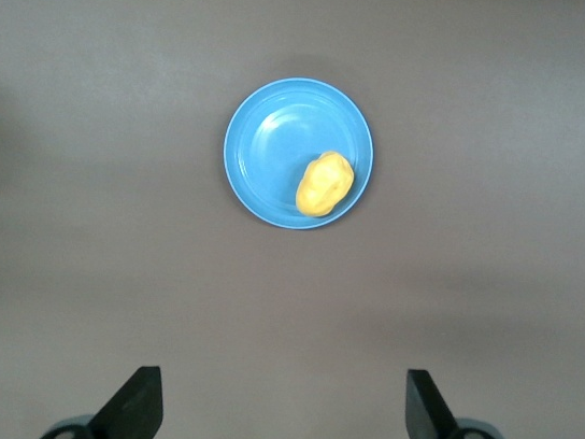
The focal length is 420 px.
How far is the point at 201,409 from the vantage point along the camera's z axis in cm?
63.7

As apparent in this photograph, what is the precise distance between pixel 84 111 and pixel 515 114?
1.933 feet

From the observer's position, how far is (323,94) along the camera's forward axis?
560 millimetres

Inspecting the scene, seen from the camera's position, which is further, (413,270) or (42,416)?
(42,416)

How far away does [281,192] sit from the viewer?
1.917ft

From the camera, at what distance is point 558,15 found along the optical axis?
1.741 ft

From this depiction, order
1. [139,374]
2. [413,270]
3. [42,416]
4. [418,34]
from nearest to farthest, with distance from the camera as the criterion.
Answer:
1. [139,374]
2. [418,34]
3. [413,270]
4. [42,416]

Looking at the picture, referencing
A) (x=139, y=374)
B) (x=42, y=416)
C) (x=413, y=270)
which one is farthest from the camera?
(x=42, y=416)

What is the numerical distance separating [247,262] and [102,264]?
0.210 metres

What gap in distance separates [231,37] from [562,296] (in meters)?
0.595

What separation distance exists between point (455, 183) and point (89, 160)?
0.510 m

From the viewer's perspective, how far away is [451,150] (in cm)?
56.5

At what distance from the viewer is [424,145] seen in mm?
567

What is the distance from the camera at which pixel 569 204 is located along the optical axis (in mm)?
565

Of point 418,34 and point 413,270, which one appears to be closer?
point 418,34

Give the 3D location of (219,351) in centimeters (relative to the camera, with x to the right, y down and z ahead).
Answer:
(-10.8, 19.7, 62.3)

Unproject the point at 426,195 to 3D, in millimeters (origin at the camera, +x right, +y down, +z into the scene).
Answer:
(188, -34, 576)

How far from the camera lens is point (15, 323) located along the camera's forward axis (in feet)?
2.077

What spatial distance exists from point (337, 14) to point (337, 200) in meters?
0.245

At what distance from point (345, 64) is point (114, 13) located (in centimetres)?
31.1

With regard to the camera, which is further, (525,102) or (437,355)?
(437,355)

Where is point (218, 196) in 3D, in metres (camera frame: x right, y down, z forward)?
(-0.102, -0.032, 0.590)

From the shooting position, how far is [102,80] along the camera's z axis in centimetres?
57.4
